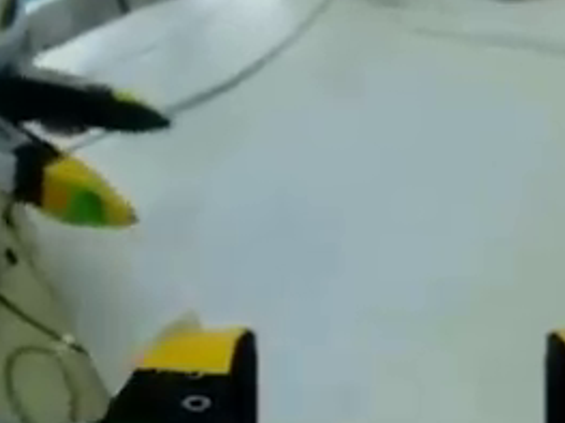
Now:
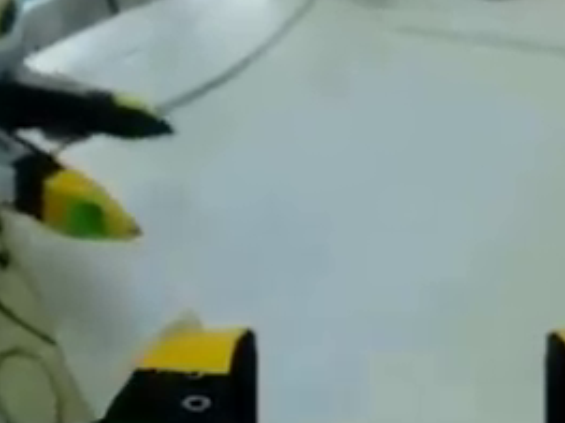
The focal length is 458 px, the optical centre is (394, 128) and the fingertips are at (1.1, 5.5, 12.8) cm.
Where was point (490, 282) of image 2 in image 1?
[504, 280]
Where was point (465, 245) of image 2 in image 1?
[479, 244]
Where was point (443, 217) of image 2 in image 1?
[458, 217]
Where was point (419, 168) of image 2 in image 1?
[435, 168]
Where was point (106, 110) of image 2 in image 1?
[106, 104]
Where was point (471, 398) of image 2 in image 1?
[473, 398]
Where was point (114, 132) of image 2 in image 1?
[118, 127]
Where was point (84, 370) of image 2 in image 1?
[101, 363]
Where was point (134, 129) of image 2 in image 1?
[136, 124]
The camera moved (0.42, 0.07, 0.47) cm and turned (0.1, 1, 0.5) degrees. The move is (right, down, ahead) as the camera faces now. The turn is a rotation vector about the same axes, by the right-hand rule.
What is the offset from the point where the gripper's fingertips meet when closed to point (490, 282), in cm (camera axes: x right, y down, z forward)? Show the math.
In image 1: (504, 280)
Lens distortion: small
Without the rotation = (504, 280) rotated by (-0.1, -1, -0.5) degrees = (497, 279)
Parallax in x = 497 - 490 = 7 px, too small to triangulate
Estimated depth ~ 21.9 cm
Right of the camera ~ 4.9 cm
Down from the camera ~ 7.8 cm
Offset = (right, down, depth) - fingertips = (4.9, 7.8, 21.9) - (1.1, 5.5, 12.8) = (3.8, 2.3, 9.1) cm
Between the fingers? no
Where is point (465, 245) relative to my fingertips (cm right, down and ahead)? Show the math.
In image 1: (479, 244)
Lens distortion: small
Without the rotation = (479, 244) rotated by (-0.1, -1, -0.5) degrees = (472, 244)
Parallax in x = 472 - 465 = 7 px, too small to triangulate
Estimated depth ~ 24.2 cm
Right of the camera ~ 3.8 cm
Down from the camera ~ 6.4 cm
Offset = (right, down, depth) - fingertips = (3.8, 6.4, 24.2) - (1.1, 5.5, 12.8) = (2.7, 0.9, 11.4) cm
Between the fingers? no
